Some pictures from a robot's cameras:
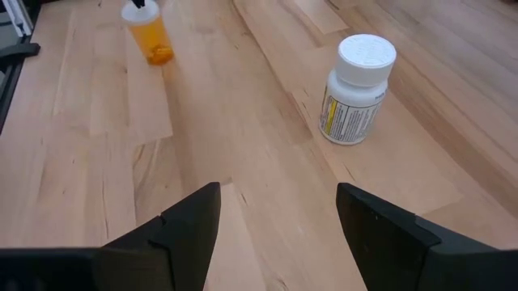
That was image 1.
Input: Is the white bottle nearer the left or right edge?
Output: Right.
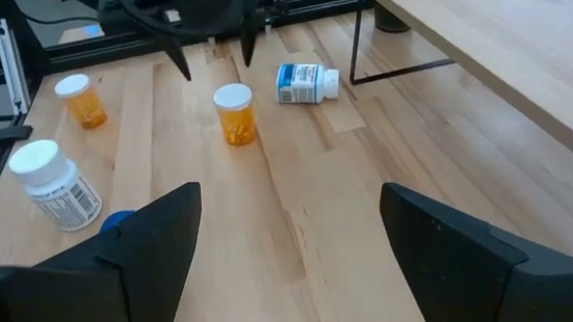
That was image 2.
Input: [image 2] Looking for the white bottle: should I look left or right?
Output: Left.
